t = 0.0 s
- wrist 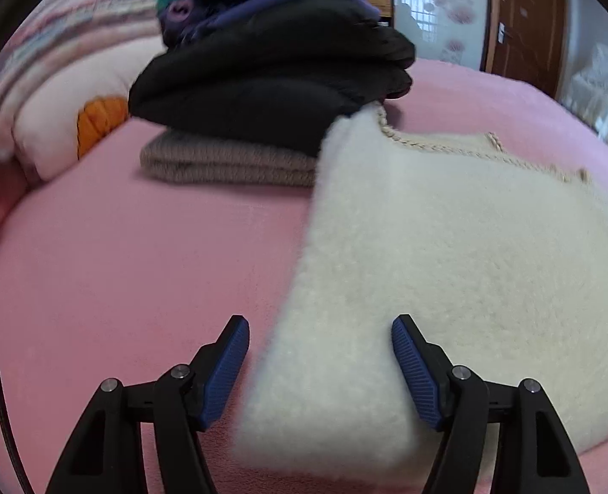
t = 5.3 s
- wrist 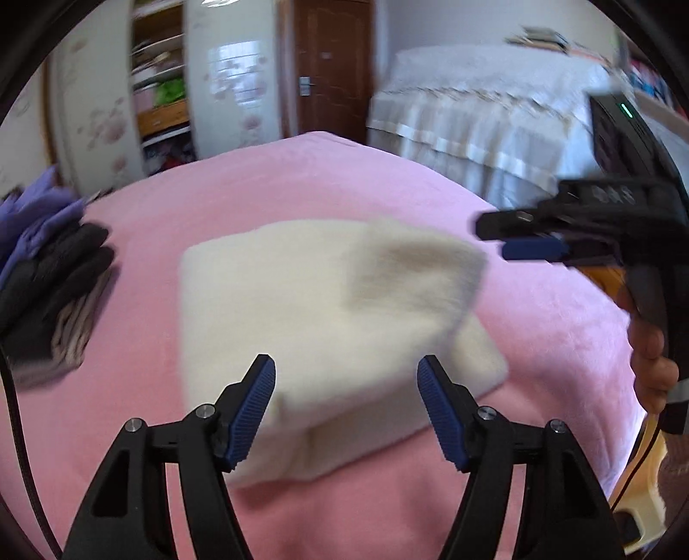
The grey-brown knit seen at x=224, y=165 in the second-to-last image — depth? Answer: It's about 0.221 metres away.
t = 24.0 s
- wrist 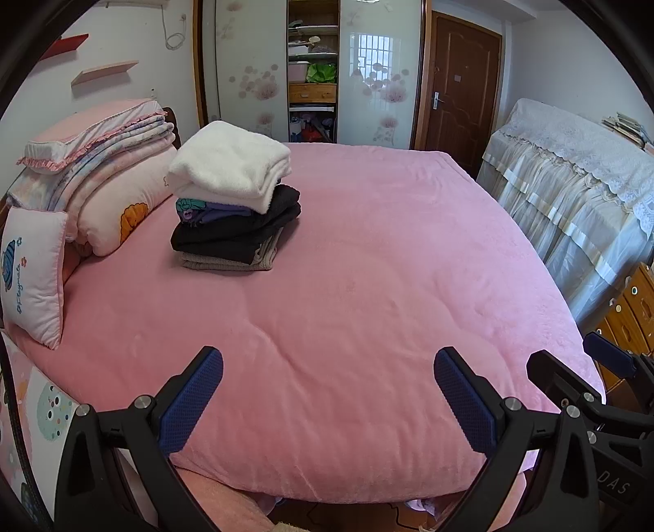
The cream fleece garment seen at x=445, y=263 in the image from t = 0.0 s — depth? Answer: About 0.138 metres.
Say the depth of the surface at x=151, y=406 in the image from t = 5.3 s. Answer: Depth: 0.206 metres.
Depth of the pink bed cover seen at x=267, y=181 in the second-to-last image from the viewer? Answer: Roughly 0.668 metres from the viewpoint.
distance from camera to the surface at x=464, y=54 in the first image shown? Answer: About 1.246 metres from the camera.
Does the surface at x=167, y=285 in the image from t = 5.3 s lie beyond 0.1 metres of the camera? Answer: yep
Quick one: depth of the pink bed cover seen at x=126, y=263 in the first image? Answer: That's 0.164 metres.
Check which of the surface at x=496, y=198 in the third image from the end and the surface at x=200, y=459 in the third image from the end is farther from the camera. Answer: The surface at x=496, y=198 in the third image from the end is farther.
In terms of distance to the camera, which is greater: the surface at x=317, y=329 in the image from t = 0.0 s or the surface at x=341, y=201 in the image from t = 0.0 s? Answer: The surface at x=341, y=201 in the image from t = 0.0 s is further away.
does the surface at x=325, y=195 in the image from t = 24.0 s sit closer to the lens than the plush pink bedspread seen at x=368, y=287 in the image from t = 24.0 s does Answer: nope
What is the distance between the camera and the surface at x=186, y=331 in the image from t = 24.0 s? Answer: The surface at x=186, y=331 in the image from t = 24.0 s sits about 0.390 metres away.
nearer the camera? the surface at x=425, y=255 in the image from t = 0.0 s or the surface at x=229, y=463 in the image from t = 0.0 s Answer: The closer one is the surface at x=229, y=463 in the image from t = 0.0 s.
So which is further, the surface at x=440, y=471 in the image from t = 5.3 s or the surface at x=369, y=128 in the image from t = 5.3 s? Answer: The surface at x=369, y=128 in the image from t = 5.3 s, it's more distant.
